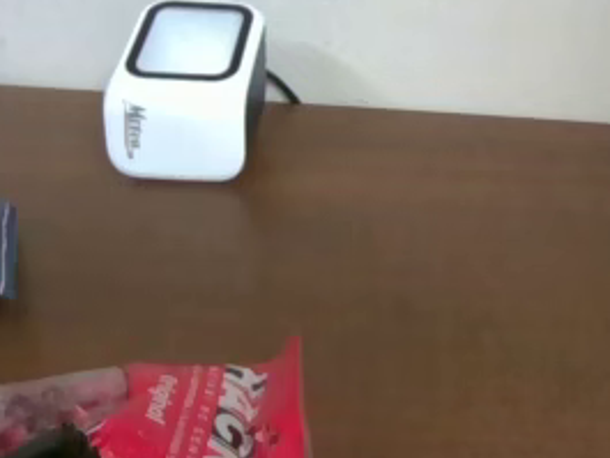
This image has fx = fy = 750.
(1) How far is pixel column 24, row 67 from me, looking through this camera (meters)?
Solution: ~0.668 m.
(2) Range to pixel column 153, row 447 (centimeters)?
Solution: ~28.2 cm.
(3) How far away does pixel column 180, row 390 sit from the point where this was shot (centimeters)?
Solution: ~30.7 cm.
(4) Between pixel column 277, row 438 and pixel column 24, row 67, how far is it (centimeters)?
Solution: ~48.1 cm.
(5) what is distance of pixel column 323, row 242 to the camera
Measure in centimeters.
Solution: ~45.2 cm.
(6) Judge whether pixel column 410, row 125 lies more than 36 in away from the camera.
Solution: No.
